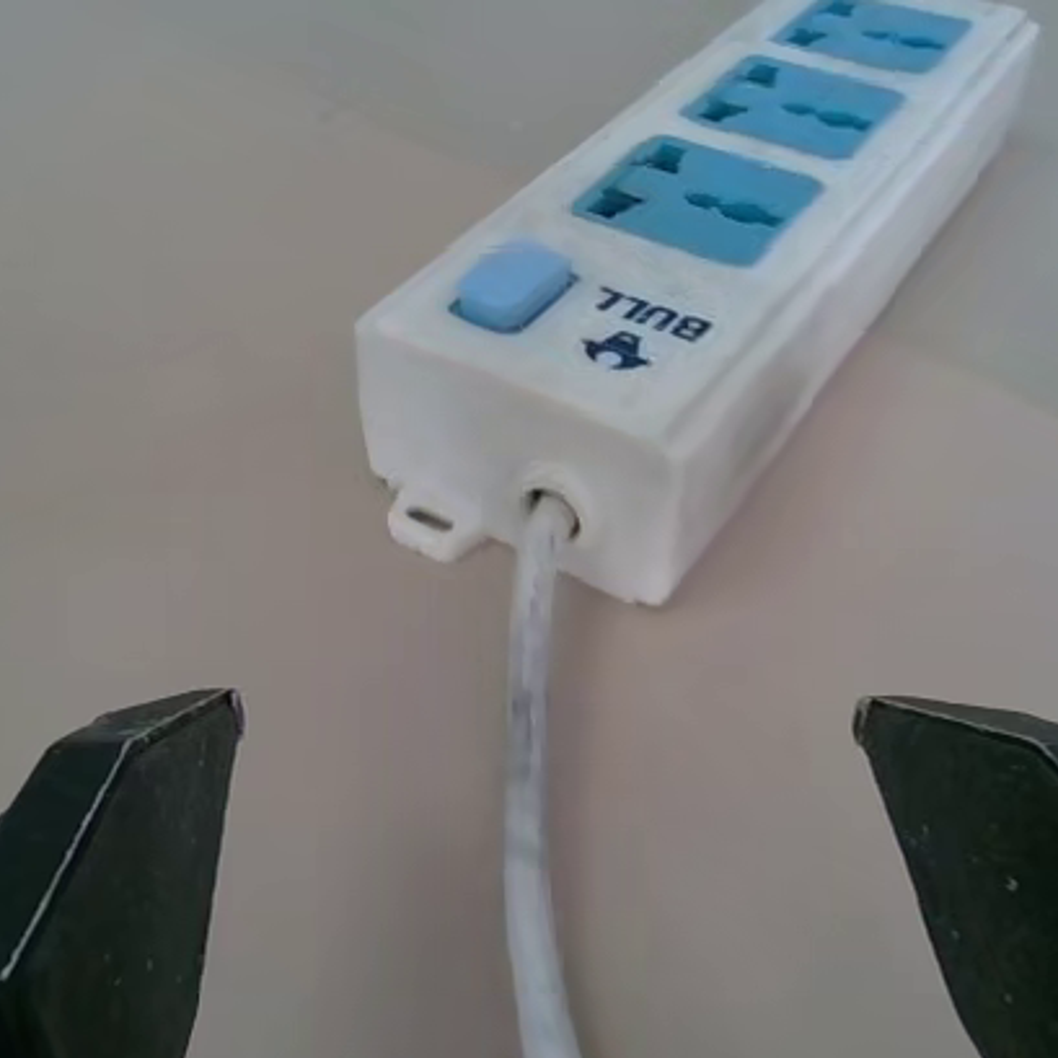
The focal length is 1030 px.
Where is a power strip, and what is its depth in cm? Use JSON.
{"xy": [622, 342], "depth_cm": 15.5}
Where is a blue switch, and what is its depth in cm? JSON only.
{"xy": [518, 278], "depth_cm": 16.0}
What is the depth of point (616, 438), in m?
0.146
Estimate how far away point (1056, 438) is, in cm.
20.2
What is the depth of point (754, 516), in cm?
18.8
